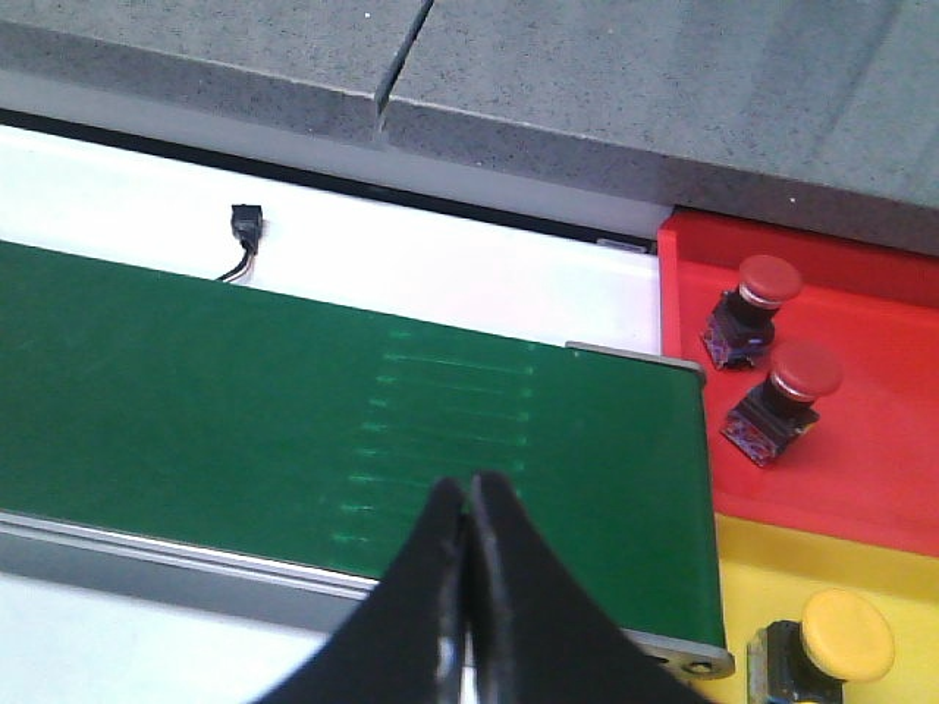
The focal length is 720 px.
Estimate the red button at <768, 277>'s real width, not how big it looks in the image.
Approx. 3.6 cm.
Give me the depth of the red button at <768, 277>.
Approx. 43.5 cm.
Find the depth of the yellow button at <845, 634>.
Approx. 29.9 cm.
